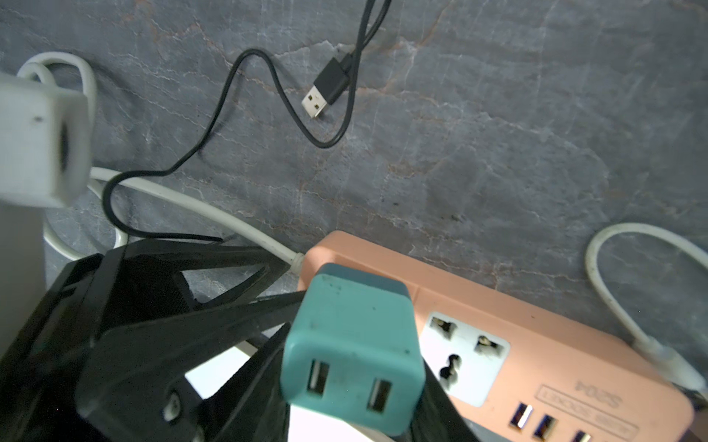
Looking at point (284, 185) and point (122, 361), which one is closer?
point (122, 361)

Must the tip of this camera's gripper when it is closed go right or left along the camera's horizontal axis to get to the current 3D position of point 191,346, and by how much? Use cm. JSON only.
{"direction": "left", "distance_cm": 5.4}

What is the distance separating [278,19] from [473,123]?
11.9 cm

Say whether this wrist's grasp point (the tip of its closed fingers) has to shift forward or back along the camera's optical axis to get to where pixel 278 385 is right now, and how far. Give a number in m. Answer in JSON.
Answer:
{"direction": "back", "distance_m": 0.019}

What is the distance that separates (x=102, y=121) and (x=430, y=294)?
26.4cm

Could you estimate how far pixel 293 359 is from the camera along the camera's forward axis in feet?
0.232

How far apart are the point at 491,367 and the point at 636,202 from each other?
9.1 cm

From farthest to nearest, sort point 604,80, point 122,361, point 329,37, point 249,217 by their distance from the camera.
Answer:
1. point 249,217
2. point 329,37
3. point 604,80
4. point 122,361

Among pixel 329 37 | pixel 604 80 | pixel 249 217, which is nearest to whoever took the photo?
pixel 604 80

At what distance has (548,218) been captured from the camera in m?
0.116

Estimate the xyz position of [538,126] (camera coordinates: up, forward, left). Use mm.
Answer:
(40, 112, -86)

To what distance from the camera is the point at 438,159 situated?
126mm

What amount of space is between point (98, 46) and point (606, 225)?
1.088ft

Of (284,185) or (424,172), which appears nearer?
(424,172)

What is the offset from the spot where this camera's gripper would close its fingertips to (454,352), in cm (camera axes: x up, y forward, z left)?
(-0.3, 1.3, -4.6)

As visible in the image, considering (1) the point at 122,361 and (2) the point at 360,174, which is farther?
(2) the point at 360,174

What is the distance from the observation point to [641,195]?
10.5cm

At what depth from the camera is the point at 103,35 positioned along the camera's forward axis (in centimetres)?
17.9

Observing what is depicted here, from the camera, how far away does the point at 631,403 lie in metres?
0.094

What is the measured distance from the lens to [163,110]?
0.569 feet

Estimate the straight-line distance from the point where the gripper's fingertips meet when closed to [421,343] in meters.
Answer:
0.036

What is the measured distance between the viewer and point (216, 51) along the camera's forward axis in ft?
0.505

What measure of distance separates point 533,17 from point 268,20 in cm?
13.2

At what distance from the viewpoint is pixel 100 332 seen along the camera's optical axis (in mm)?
85

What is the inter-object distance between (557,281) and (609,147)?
0.194ft

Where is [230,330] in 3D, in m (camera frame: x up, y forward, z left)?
(-0.039, 0.094, 0.044)

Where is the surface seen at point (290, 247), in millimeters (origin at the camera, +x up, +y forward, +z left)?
(-16, 161, 37)
